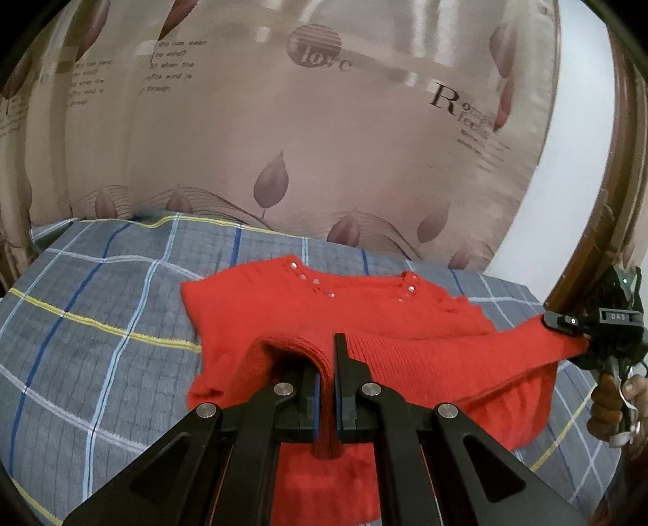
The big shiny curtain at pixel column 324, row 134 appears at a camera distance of 32.3 centimetres.
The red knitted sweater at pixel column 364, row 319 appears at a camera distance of 29.8 centimetres.
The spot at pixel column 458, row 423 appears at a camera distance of 6.1 centimetres.
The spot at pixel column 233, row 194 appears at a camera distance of 35.9 centimetres.
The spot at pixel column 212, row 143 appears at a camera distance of 29.9 centimetres.
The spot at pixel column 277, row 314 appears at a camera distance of 26.0 centimetres.
